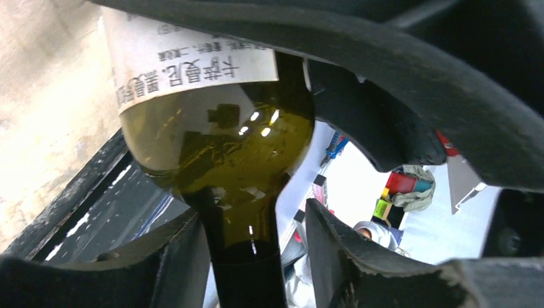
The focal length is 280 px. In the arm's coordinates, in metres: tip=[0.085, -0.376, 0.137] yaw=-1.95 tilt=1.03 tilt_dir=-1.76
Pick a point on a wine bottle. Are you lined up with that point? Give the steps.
Wine bottle: at (218, 147)
Spot straight below the gripper: (112, 128)
Offset right in the picture ≈ -0.033 m (measured parallel to the ground, though from here the point appears right of the landing spot)
Offset up in the picture ≈ 0.060 m (measured parallel to the ground, though from here the point appears below the landing spot)
Picture right, in the arm's axes = (cos(yaw), sin(yaw)) = (cos(-1.95), sin(-1.95)) = (-0.370, -0.929)
Picture up, in the arm's axes = (-sin(yaw), cos(yaw)) = (0.929, -0.370)
Move = offset right × picture right + offset up × picture up = -0.033 × (-0.370, -0.929) + 0.060 × (0.929, -0.370) = (0.068, 0.008) m
New position = tip + move = (0.085, -0.376) + (0.068, 0.008) = (0.153, -0.368) m
Distance to move = √(0.068² + 0.008²) = 0.068 m
Lined up (within 0.02 m)? 0.068 ≥ 0.02, so no
